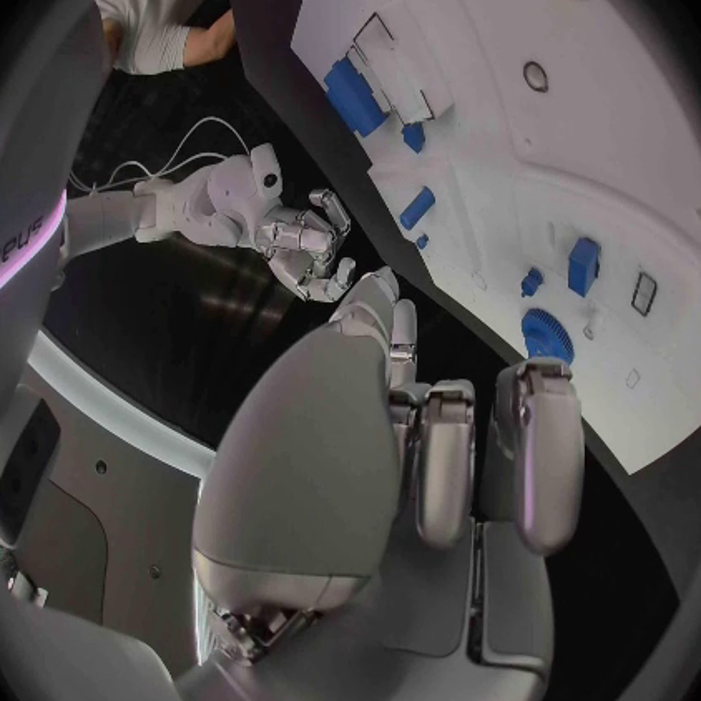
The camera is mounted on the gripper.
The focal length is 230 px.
1. Please tell me the depth of the spot at pixel (449, 168) as seen from the camera.
154 millimeters.
2. Based on this photo, what's the distance between the spot at pixel (175, 396) and the spot at pixel (447, 140)?
Somewhere around 1483 millimeters.
3. I'm trying to tell which is farther from the camera, the spot at pixel (361, 112) or the spot at pixel (298, 120).
The spot at pixel (298, 120) is farther.
4. Does the gap between the lens and the spot at pixel (175, 396) exceed 1800 millimeters?
No
5. Taking depth into account, what's the distance between the spot at pixel (532, 243) and the spot at pixel (449, 168)?
84 millimeters
6. When you look at this picture and think about how far things are from the camera, which would you say is nearer, the spot at pixel (447, 140) or the spot at pixel (520, 171)?
That would be the spot at pixel (520, 171).
7. For the log: distance between the spot at pixel (520, 171) and the spot at pixel (298, 120)?
Looks like 436 millimeters.
